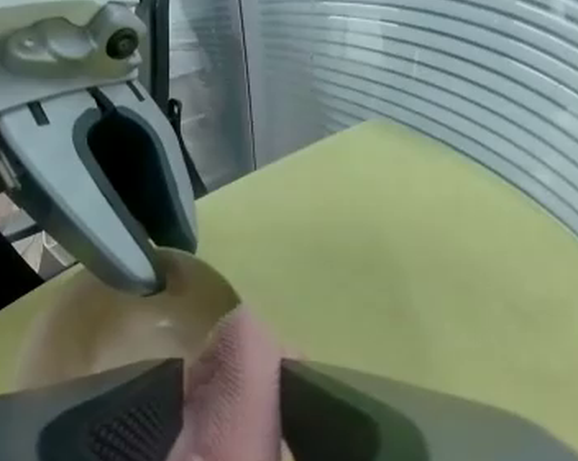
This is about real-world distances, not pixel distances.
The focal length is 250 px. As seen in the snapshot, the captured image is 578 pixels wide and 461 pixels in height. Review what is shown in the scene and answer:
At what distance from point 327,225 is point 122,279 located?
0.538 feet

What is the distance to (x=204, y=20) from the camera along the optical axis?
1.650 feet

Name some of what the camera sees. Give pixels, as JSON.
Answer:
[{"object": "bowl", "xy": [92, 324]}]

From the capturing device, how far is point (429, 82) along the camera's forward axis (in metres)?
0.30

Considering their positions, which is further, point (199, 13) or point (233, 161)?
point (233, 161)

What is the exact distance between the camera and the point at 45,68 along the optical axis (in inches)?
2.26

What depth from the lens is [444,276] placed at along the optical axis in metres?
0.18

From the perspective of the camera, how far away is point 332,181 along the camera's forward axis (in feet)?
0.84

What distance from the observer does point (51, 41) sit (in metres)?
0.06

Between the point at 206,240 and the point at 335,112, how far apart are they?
36.4 cm

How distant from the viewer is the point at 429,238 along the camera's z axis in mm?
208

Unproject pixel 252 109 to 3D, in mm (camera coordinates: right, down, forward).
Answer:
(-82, -303, 578)

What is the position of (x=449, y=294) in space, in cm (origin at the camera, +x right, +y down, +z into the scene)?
(11.9, 4.5, 17.1)

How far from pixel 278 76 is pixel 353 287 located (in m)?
0.47

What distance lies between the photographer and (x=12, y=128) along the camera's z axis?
0.164 ft

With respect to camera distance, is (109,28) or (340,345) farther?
(340,345)

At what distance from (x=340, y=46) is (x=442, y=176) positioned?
0.26 m

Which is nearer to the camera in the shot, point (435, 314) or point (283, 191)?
point (435, 314)
